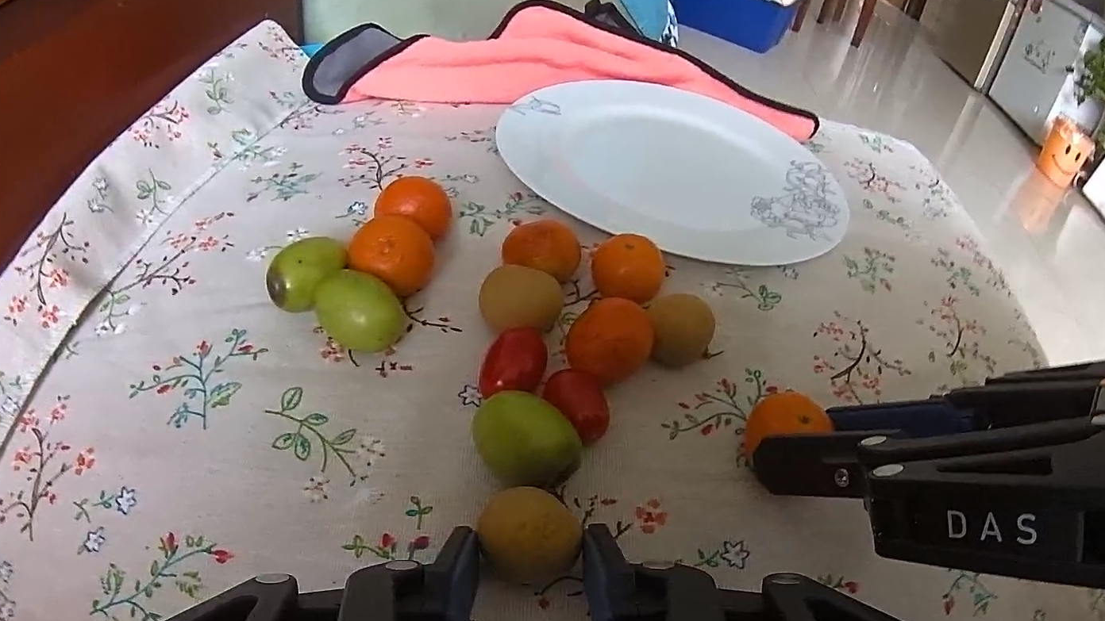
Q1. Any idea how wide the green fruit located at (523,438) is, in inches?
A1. 1.3

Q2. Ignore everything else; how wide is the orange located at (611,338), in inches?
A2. 1.1

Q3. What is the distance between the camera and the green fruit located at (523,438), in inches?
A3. 6.9

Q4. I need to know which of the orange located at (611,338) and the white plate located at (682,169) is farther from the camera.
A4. white plate

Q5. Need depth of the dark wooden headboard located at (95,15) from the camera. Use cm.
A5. 20.0

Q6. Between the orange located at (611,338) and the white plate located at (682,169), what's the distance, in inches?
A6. 6.8

